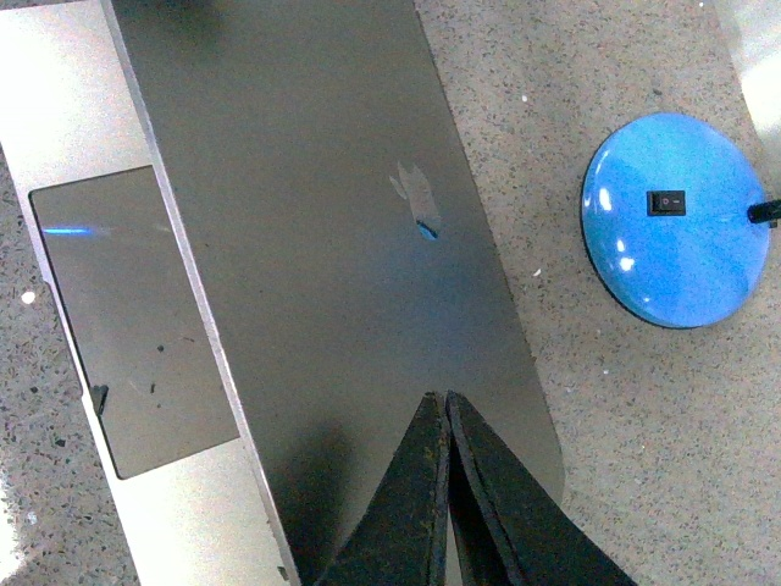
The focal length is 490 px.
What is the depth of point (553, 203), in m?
0.296
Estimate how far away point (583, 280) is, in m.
0.296
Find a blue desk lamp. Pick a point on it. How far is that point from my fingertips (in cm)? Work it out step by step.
Where the fingertips would meet: at (429, 408), depth ≈ 10.0 cm
Blue desk lamp: at (676, 214), depth ≈ 27.6 cm
Ahead = object depth - fingertip depth = 27.6 - 10.0 = 17.6 cm
Right of the fingertips ≈ 15.6 cm
Down from the fingertips ≈ -7.1 cm
Total distance = sqrt(ahead^2 + right^2 + down^2) = sqrt(17.6^2 + 15.6^2 + (-7.1)^2) = 24.6 cm
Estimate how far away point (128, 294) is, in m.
0.224
